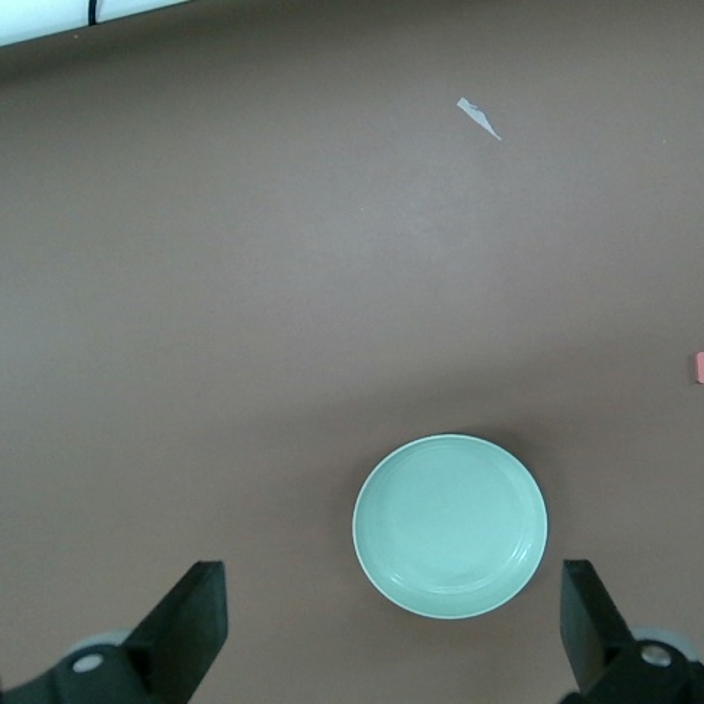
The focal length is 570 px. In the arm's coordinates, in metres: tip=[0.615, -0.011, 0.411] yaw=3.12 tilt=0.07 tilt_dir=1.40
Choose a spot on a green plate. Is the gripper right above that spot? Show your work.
Green plate: at (451, 514)
Spot straight below the gripper: (425, 354)
Offset right in the picture ≈ 0.024 m
Offset up in the picture ≈ -0.167 m
Picture right, in the arm's axes = (cos(yaw), sin(yaw)) = (cos(3.12), sin(3.12)) = (-1.000, 0.022)
Picture up, in the arm's axes = (-sin(yaw), cos(yaw)) = (-0.022, -1.000)
Move = offset right × picture right + offset up × picture up = 0.024 × (-1.000, 0.022) + (-0.167) × (-0.022, -1.000) = (-0.020, 0.168) m
Target = tip + move = (0.615, -0.011) + (-0.020, 0.168) = (0.595, 0.157) m
Length of the move = √((-0.020)² + 0.168²) = 0.169 m
Lined up (within 0.02 m)? 0.169 ≥ 0.02, so no
